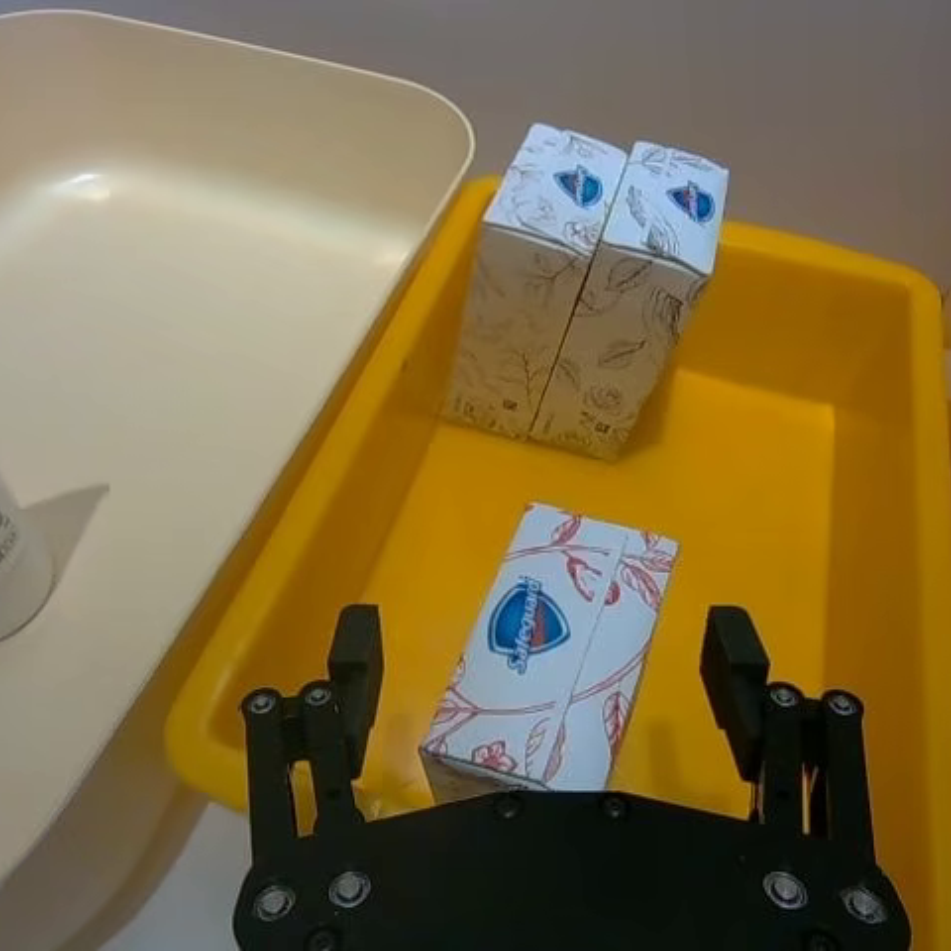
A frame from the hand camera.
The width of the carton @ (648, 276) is 0.033 meters.
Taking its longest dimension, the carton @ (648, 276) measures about 0.111 meters.
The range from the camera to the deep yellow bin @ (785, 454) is 0.317 meters.
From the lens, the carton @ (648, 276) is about 0.234 meters away.
